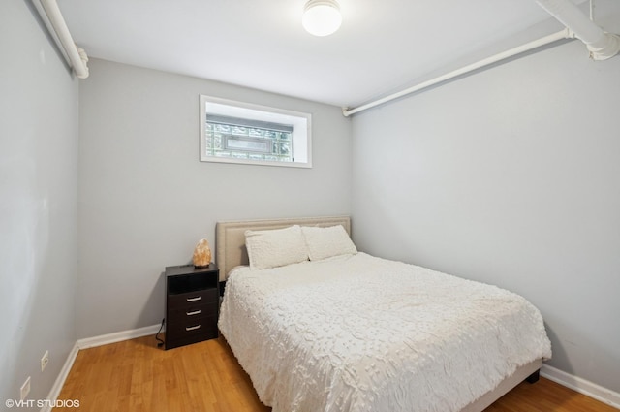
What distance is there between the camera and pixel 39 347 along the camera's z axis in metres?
1.50

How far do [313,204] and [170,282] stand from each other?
180 centimetres

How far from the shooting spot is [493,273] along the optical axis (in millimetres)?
2266

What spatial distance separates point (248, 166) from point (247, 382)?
2014mm

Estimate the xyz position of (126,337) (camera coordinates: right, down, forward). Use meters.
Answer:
(-1.64, 1.18, 2.47)

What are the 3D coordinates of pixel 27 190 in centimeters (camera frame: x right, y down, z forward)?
(-145, -8, 141)

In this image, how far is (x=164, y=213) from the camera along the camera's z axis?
2607 millimetres

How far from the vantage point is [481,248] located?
234 centimetres

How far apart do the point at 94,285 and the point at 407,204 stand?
3.04 metres

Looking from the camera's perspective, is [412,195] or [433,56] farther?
[412,195]

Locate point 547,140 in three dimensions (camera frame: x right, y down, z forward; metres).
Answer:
(1.68, -0.46, 1.94)

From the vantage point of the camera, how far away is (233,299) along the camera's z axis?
7.48 ft

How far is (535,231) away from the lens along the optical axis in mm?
2023

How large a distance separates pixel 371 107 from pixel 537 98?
5.51 feet

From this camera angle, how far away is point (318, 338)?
52.6 inches

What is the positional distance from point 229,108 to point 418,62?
1934 millimetres

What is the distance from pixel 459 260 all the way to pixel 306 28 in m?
2.26

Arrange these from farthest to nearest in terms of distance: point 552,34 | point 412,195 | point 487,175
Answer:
point 412,195
point 487,175
point 552,34

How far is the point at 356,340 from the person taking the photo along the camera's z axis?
1.28m

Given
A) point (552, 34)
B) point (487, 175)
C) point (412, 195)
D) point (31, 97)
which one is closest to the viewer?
point (31, 97)

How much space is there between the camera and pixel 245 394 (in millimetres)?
1784

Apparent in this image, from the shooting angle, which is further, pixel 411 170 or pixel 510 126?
pixel 411 170

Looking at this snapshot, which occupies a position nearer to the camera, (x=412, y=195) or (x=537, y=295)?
(x=537, y=295)
